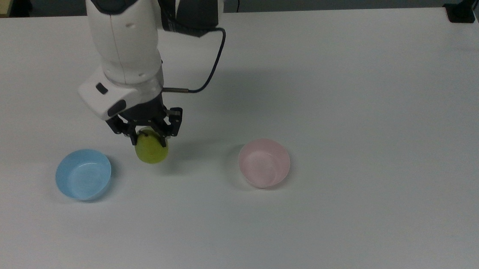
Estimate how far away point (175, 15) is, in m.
0.55
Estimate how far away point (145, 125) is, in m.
0.70
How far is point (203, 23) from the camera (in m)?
0.56
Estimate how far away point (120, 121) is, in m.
0.73
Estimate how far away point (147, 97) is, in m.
0.59
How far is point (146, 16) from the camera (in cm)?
48.5
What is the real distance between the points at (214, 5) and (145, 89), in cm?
15.8
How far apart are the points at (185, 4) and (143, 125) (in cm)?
25.1
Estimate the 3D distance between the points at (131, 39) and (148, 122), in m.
0.21
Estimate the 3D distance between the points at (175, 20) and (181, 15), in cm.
1.4
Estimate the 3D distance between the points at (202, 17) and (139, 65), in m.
0.11
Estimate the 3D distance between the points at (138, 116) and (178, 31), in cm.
15.6
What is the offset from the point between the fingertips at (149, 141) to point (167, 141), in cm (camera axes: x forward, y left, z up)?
-1.4, -3.9, 0.0
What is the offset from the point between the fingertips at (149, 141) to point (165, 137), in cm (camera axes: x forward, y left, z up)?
-2.7, -3.6, 0.8
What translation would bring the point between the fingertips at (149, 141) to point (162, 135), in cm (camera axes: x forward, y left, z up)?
-4.2, -3.3, 1.0
